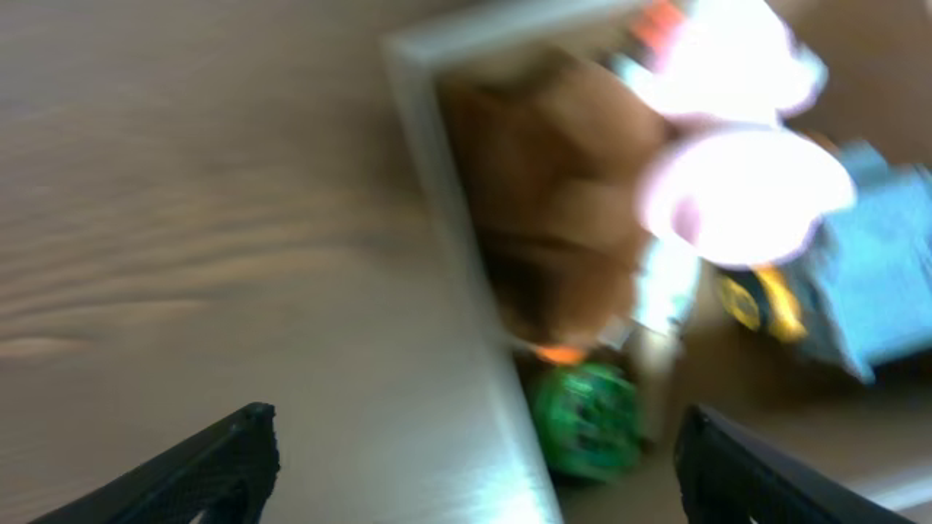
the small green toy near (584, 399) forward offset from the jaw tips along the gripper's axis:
9.5 cm
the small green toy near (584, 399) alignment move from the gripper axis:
right by 5.3 cm / down by 7.8 cm
